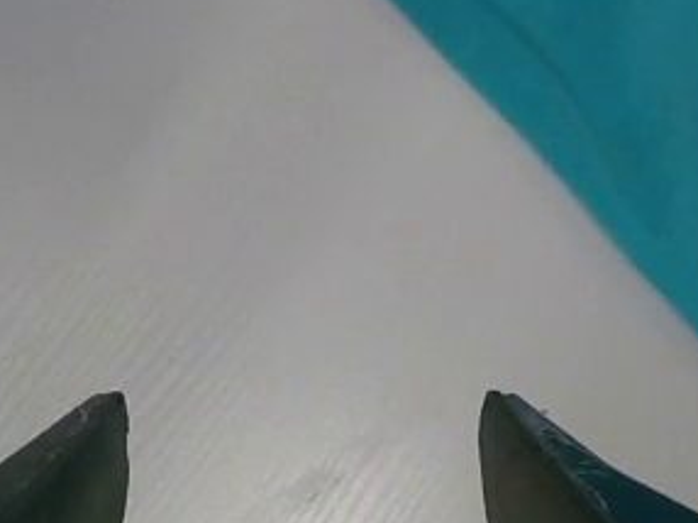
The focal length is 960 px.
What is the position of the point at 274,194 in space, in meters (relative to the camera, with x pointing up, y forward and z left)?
(0.019, 0.267, 0.021)

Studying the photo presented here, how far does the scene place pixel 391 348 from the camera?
0.278m

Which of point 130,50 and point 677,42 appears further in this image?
point 677,42

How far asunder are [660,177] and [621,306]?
0.042 m

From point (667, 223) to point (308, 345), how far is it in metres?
0.120

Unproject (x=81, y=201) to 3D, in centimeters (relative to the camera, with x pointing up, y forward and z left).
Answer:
(1.6, 25.4, 7.3)

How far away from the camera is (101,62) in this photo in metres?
0.253

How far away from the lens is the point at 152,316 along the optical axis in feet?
0.852

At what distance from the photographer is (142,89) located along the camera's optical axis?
0.256 meters

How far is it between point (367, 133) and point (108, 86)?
0.073 meters

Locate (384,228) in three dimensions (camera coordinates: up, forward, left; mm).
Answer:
(10, 275, -10)

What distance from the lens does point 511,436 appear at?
132 mm

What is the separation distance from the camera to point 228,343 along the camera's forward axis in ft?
0.871

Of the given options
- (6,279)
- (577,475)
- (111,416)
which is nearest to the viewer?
(577,475)

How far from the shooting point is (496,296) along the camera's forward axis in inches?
11.28

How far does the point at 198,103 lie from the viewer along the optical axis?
260 mm

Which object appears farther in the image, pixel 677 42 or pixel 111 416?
pixel 677 42

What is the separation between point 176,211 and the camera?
26.0 centimetres

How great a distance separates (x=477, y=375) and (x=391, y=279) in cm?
4.0

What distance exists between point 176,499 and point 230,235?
0.251ft

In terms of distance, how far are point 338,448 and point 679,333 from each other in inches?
4.63

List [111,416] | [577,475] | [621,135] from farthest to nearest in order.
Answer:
[621,135] → [111,416] → [577,475]
